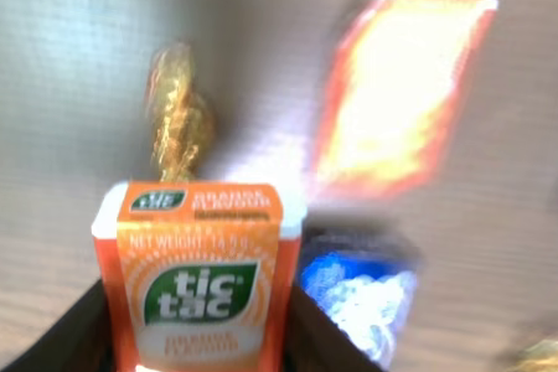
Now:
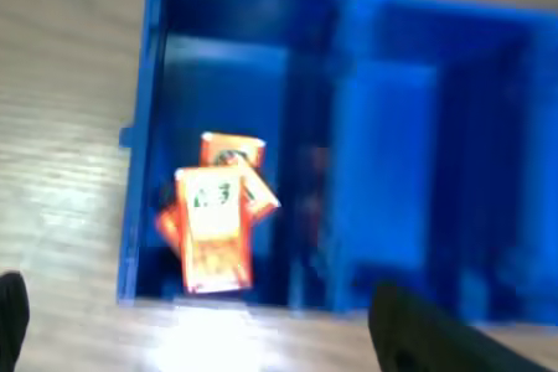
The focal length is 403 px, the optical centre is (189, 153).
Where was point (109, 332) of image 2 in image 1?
out of view
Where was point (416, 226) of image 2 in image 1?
out of view
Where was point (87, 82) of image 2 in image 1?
out of view
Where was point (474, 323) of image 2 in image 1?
out of view
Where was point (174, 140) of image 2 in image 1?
out of view
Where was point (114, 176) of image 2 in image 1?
out of view
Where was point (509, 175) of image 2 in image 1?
out of view
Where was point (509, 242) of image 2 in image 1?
out of view
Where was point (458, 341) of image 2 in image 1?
on the gripper
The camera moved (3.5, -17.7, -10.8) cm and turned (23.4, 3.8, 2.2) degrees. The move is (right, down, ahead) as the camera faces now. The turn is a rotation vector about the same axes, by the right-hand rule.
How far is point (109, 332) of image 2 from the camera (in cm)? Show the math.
Match in image 1: out of view, so can't triangulate
Depth ≈ 25.3 cm
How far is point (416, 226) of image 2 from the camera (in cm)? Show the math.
Match in image 1: out of view, so can't triangulate
Depth ≈ 26.8 cm
